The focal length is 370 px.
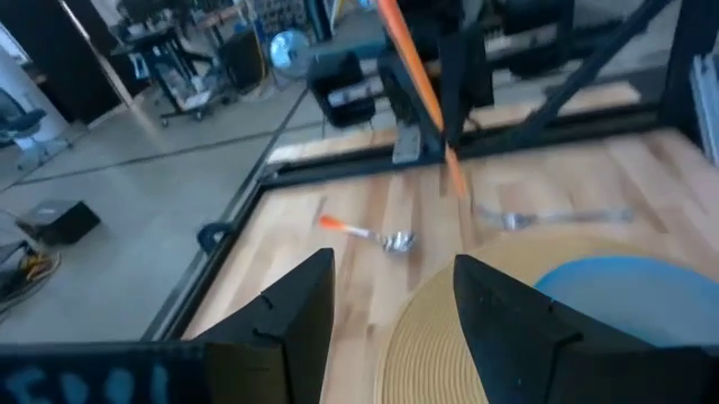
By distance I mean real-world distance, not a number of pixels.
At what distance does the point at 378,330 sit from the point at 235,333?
1.278ft

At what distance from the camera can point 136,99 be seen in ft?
16.924

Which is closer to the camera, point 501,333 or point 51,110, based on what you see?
point 501,333

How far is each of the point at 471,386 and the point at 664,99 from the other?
1.687ft

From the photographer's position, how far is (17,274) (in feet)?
7.708

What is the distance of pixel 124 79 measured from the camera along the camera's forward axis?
4.808 m

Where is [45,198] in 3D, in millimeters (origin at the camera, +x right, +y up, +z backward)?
(-2994, 69, -3395)

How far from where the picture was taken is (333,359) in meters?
0.413

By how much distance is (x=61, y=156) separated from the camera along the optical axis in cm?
427.2

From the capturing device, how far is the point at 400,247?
50.3cm

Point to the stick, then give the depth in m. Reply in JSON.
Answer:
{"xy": [418, 69], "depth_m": 0.225}

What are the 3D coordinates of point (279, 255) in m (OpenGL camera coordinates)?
(-0.134, -0.080, -0.582)

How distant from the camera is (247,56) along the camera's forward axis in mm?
3983

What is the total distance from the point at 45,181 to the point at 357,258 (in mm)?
4634

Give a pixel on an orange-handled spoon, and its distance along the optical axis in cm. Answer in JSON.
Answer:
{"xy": [367, 233], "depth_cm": 56.0}

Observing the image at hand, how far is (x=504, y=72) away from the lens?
26.6 cm

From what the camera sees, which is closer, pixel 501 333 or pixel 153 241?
pixel 501 333

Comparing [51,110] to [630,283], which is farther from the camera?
[51,110]

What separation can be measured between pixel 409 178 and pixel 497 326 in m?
0.574
